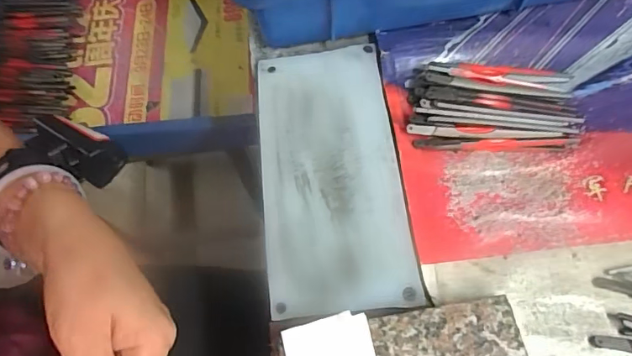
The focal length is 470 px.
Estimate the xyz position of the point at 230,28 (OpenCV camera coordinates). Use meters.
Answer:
(-0.112, -0.197, 0.618)

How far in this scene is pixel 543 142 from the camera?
1.079 ft

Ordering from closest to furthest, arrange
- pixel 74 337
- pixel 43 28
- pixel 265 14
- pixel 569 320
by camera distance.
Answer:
pixel 74 337, pixel 569 320, pixel 265 14, pixel 43 28

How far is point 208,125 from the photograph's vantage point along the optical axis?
19.03 inches

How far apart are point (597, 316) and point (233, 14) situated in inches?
21.10

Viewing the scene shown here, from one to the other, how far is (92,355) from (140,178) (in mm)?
880

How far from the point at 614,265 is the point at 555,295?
1.75 inches

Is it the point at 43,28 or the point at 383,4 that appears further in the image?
the point at 43,28

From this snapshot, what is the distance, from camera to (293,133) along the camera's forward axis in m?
0.338

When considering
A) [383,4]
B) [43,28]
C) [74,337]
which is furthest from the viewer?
[43,28]

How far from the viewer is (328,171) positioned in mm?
323

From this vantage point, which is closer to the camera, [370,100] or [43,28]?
[370,100]

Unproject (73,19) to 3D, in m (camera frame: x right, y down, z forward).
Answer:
(-0.329, -0.215, 0.637)

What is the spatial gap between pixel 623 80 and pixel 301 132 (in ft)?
0.789

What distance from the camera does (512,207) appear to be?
1.026 ft

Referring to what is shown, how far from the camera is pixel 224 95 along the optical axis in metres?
0.574

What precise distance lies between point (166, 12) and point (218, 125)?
26.2 centimetres

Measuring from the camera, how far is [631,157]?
32.4 cm

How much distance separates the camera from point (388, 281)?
290 millimetres

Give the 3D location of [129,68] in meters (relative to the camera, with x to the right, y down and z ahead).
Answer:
(-0.241, -0.141, 0.605)

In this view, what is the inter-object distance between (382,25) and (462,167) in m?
0.132

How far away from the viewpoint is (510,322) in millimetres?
263

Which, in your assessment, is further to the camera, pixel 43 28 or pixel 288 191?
pixel 43 28
